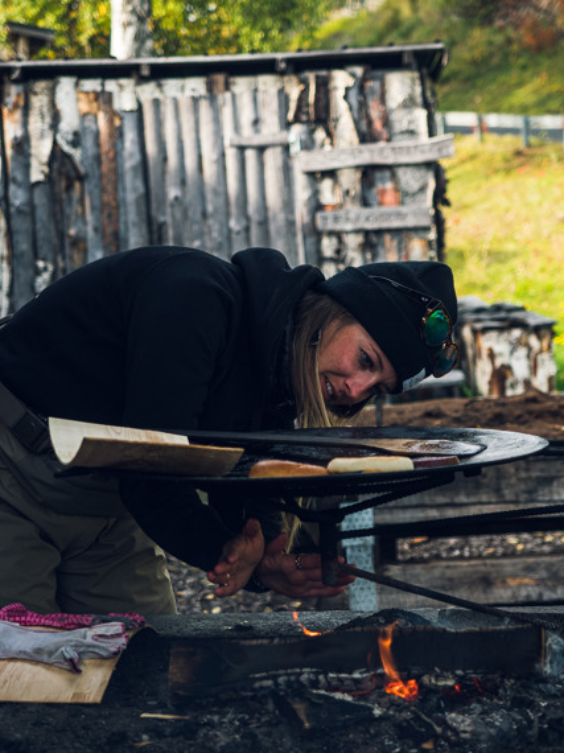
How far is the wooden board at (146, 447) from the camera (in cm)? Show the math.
Endpoints: (49, 439), (236, 464)
Actual size ≈ 36.4 cm
Size in the image = sqrt((236 - 49)^2 + (464 - 439)^2) = 189 px
Focal length ≈ 1000 px
Depth = focal length * actual size / size in the image = 1000 * 36.4 / 189 = 192.6 cm
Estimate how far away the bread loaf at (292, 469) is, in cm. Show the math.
Endpoints: (249, 469), (326, 469)
Actual size ≈ 15.4 cm
Size in the image = 326 - 249 = 77 px
Depth = focal length * actual size / size in the image = 1000 * 15.4 / 77 = 200.0 cm
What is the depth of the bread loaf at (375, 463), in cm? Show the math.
Endpoints: (326, 466), (413, 462)
Actual size ≈ 17.3 cm
Size in the image = sqrt((413 - 326)^2 + (466 - 462)^2) = 87 px
Depth = focal length * actual size / size in the image = 1000 * 17.3 / 87 = 198.9 cm
